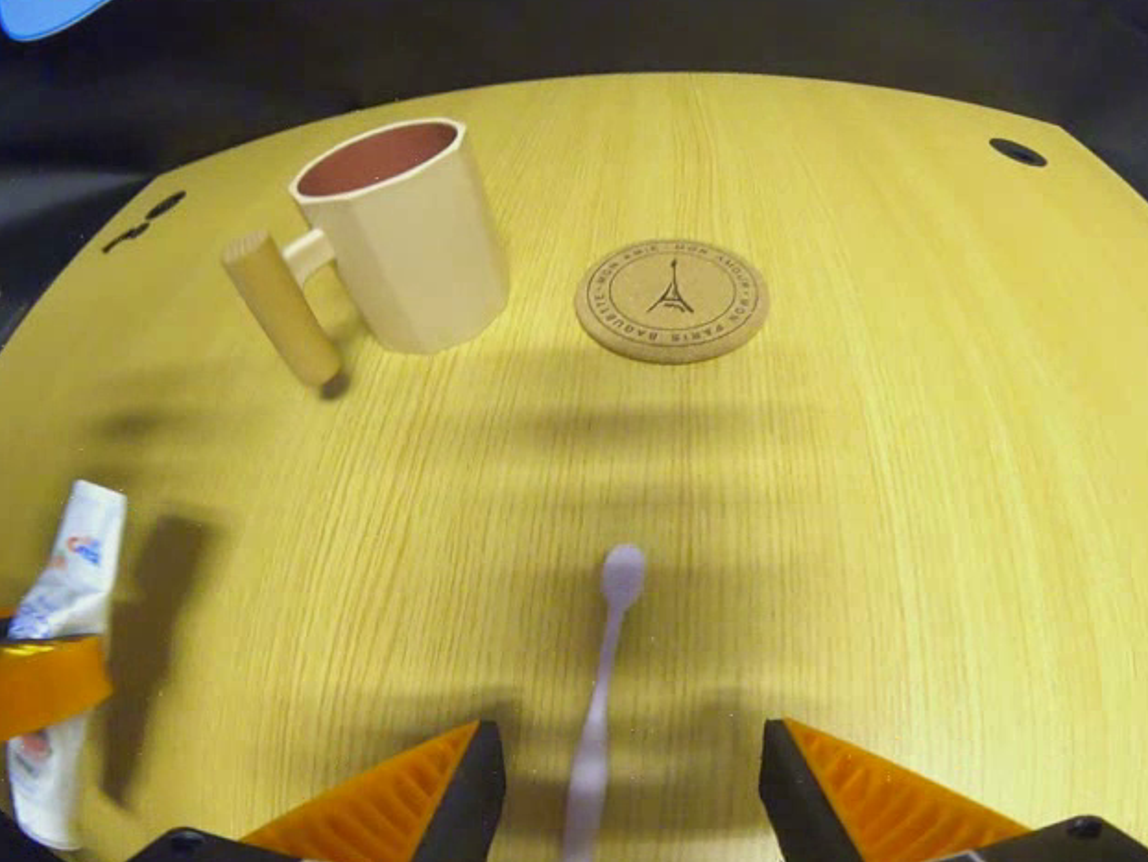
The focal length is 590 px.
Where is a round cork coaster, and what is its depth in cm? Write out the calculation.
Position in the image: (669, 296)
Opposite edges: (576, 301), (766, 301)
Apparent size = 766 − 576 = 190 px
Physical size ≈ 8.9 cm
Depth = focal length × physical size / apparent size = 590 × 8.9 / 190 = 27.6 cm
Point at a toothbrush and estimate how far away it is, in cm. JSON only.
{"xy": [621, 573], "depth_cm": 19.9}
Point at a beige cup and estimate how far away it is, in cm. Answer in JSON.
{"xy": [390, 194], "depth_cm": 18.8}
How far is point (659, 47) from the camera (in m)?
0.39
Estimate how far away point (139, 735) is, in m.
0.18
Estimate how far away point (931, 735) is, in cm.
15.5
